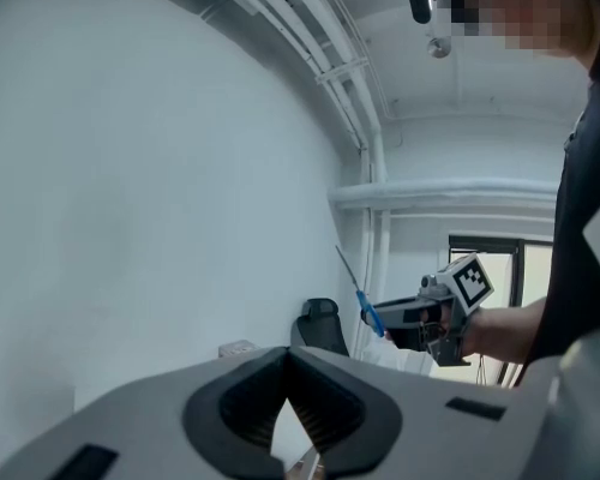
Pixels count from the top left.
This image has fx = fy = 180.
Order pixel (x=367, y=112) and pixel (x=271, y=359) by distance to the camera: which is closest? pixel (x=271, y=359)
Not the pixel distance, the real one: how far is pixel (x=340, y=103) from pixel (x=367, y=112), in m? 0.26 meters
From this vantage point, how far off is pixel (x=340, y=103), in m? 1.36 meters
